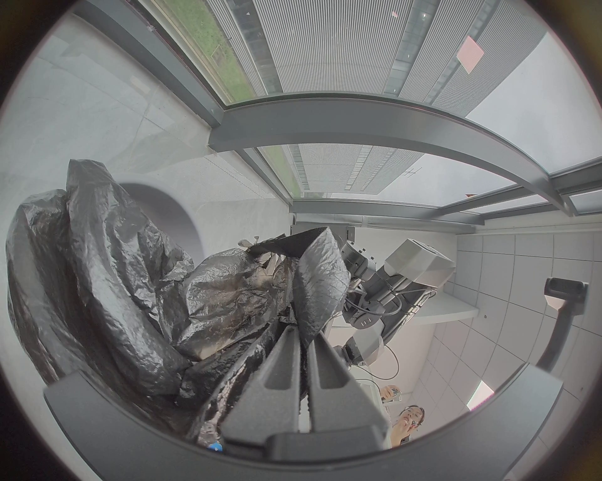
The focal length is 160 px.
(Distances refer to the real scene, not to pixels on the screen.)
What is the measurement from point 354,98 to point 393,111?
137 millimetres

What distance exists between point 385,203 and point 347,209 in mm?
476

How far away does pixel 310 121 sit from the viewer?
17.13 inches

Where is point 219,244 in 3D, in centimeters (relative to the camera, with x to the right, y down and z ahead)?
(-33.5, 1.5, 63.0)

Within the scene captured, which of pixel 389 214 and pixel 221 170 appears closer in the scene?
pixel 221 170

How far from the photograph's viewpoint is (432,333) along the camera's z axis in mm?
2537

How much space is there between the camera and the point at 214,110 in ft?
1.355

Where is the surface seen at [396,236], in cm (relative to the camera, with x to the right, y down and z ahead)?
(141.6, -6.9, 221.7)

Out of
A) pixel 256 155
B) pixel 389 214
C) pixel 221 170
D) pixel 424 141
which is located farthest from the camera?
pixel 389 214

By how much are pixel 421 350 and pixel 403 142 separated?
4091mm

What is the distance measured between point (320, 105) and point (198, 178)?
46.9 centimetres

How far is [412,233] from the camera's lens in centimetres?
219.7

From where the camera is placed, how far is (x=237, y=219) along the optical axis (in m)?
0.767

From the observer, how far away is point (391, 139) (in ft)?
1.372

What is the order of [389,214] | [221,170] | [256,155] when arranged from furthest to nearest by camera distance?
[389,214] → [256,155] → [221,170]

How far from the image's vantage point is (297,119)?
439 millimetres

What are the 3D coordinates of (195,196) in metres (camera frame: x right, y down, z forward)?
(-0.348, -0.148, 0.471)

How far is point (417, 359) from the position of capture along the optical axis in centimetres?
257.5

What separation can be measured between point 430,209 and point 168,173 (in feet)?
7.986

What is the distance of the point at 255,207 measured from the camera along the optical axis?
966 mm

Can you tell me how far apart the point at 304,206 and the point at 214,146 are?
147.6cm

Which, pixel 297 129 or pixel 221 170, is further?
pixel 221 170
